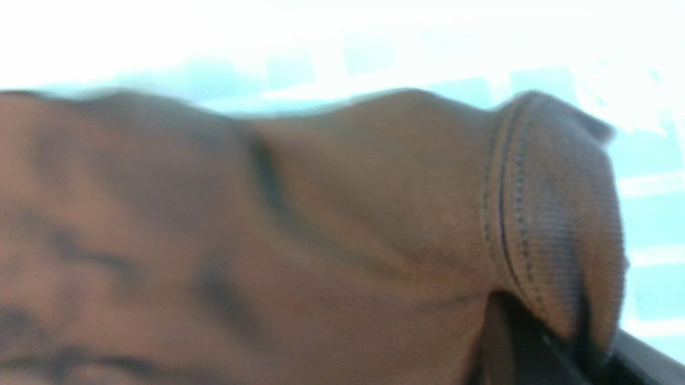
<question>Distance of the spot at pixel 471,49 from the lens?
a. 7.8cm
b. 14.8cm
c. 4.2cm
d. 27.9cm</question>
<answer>d</answer>
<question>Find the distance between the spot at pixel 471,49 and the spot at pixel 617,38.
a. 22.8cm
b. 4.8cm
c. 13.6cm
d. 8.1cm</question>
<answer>d</answer>
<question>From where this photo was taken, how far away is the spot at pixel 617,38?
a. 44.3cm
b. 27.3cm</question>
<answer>b</answer>
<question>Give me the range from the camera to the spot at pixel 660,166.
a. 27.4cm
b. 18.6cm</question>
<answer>a</answer>
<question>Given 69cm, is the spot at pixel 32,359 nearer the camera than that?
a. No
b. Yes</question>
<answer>b</answer>
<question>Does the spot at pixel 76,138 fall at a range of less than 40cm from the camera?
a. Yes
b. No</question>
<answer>a</answer>
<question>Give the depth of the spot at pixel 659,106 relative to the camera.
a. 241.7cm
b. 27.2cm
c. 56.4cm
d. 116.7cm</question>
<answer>b</answer>
